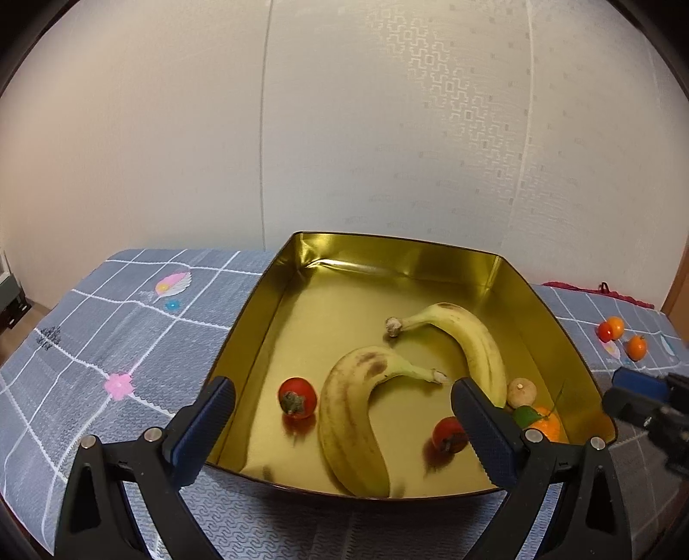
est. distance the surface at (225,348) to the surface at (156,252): 14 in
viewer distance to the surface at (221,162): 14 in
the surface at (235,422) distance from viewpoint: 6 in
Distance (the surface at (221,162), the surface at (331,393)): 15 in
